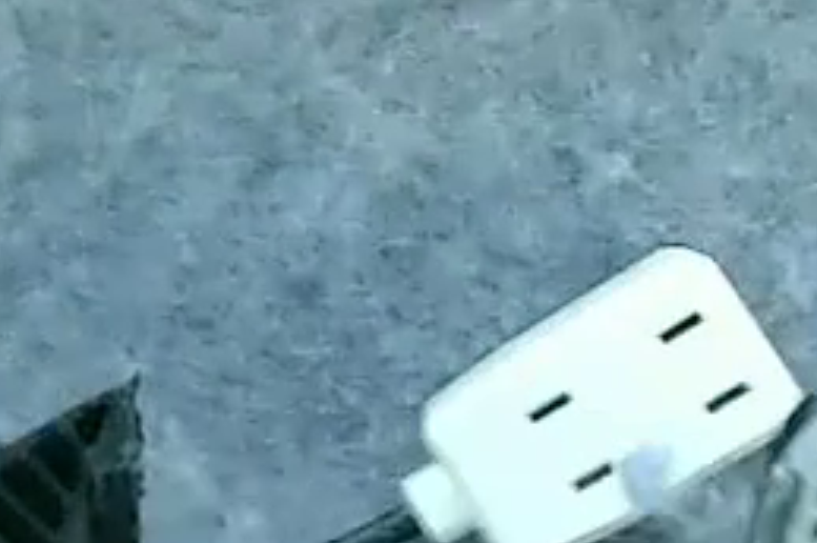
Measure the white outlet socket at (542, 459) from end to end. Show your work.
Physical size ≈ 6.1 cm
Endpoints: (427, 537), (751, 318)
Size in pixels = √((751 − 427)² + (537 − 318)²) = 391 px
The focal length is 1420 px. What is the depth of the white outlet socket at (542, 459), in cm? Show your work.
Distance = focal length × physical size ÷ size in pixels = 1420 × 6.1 ÷ 391 = 22.2 cm
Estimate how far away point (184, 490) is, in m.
0.24
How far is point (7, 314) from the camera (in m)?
0.24
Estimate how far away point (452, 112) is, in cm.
22.6
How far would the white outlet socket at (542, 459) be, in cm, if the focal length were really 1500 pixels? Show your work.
Distance = focal length × physical size ÷ size in pixels = 1500 × 6.1 ÷ 391 = 23.4 cm
